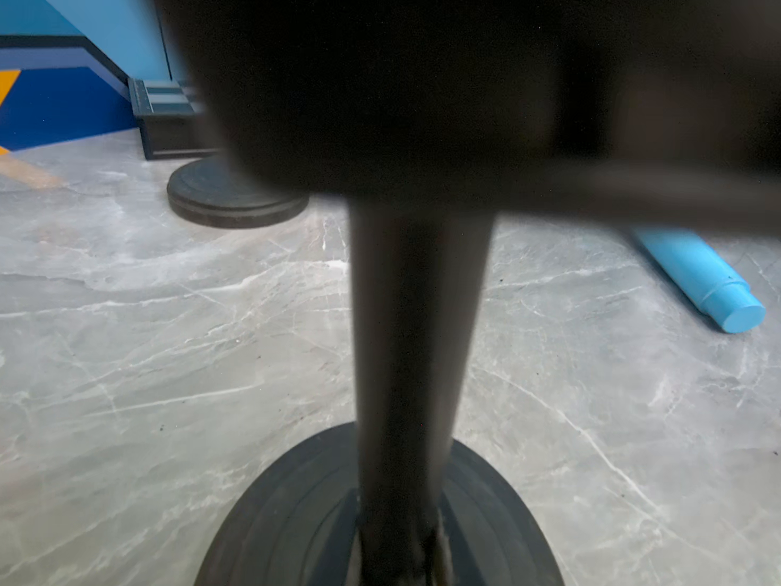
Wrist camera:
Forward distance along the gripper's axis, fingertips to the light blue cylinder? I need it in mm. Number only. 177
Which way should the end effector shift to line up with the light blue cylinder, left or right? right
